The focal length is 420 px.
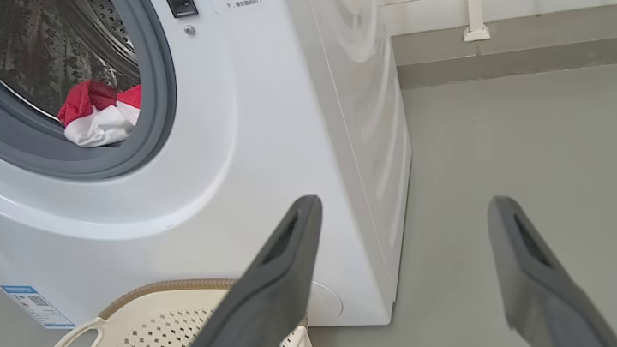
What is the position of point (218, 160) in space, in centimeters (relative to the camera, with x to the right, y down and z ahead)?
(-9.2, -1.3, 46.9)

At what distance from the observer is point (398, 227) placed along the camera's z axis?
2.229ft

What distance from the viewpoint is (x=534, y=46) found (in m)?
1.043

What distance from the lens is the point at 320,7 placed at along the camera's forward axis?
1.328 ft

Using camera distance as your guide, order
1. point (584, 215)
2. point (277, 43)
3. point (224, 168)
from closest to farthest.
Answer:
point (277, 43) → point (224, 168) → point (584, 215)

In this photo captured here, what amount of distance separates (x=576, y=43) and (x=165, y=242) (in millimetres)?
1055

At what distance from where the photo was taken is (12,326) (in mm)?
872

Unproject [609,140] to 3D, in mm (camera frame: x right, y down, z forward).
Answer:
(606, -67, 757)

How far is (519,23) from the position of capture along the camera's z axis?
120.9 cm

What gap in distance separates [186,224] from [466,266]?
41.4 centimetres

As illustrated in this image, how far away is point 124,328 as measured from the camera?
23.92 inches

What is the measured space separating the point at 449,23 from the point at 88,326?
3.995ft

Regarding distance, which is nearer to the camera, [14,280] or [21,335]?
[14,280]

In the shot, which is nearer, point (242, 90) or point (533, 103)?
point (242, 90)

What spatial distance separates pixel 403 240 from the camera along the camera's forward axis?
726 millimetres

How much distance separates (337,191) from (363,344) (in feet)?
0.906

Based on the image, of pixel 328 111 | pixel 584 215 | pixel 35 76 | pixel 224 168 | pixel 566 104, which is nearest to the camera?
pixel 328 111

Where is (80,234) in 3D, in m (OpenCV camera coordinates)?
(-0.284, 0.077, 0.589)

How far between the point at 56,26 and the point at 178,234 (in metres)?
0.500

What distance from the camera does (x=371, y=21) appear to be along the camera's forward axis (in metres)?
0.620

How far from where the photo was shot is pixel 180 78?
1.407 feet

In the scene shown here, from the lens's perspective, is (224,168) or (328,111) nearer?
(328,111)

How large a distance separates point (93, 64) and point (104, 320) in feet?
1.521
